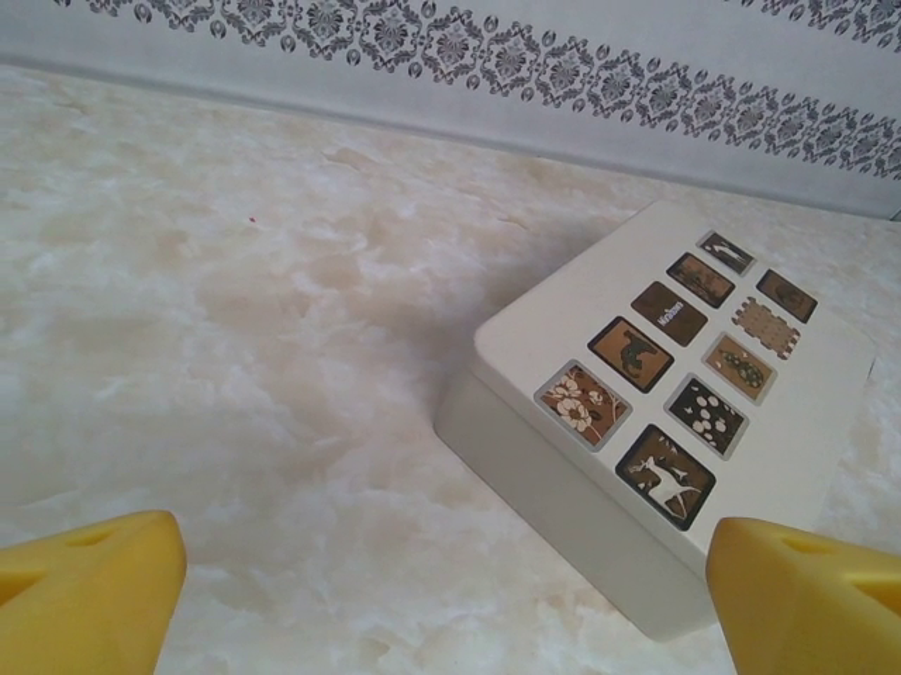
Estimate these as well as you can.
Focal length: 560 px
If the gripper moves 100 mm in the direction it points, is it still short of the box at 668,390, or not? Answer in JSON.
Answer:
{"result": true}
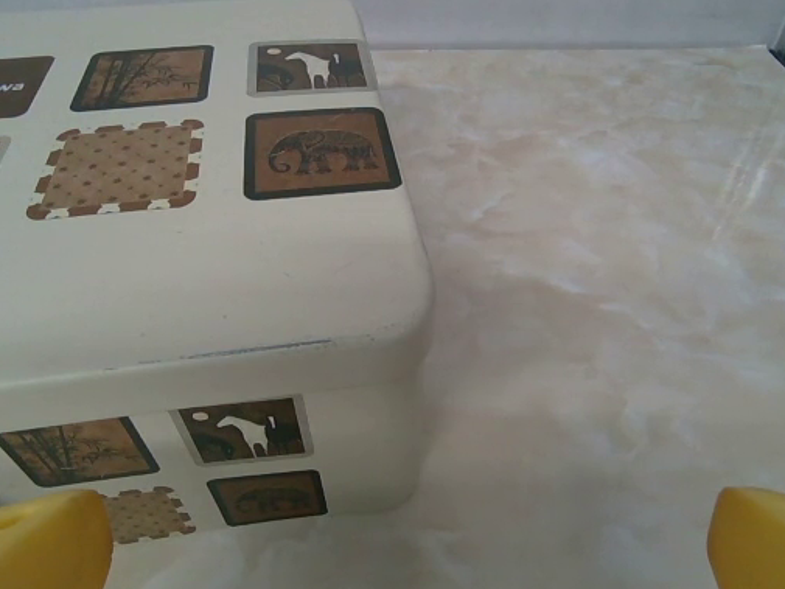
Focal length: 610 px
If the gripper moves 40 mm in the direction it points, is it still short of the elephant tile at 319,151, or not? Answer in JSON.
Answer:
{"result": true}
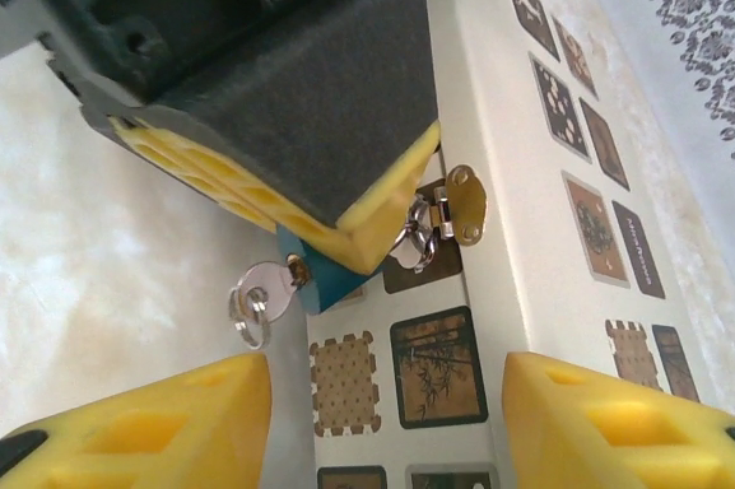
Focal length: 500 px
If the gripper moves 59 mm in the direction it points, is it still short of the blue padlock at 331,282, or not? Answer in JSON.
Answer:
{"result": false}
